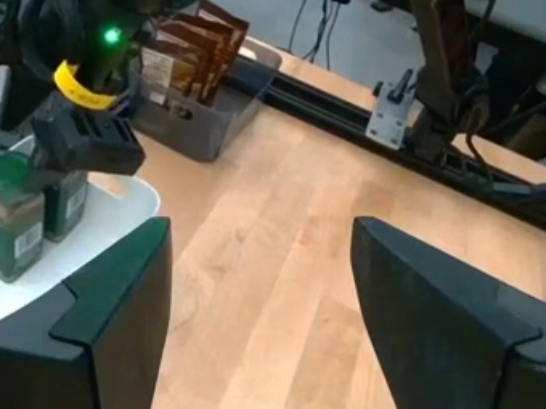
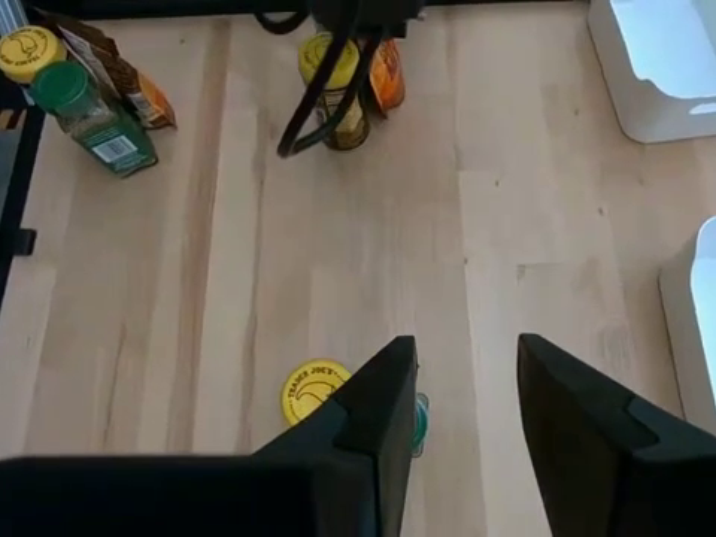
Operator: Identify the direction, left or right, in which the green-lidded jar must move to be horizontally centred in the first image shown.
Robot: right
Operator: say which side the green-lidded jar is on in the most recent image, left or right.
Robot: left
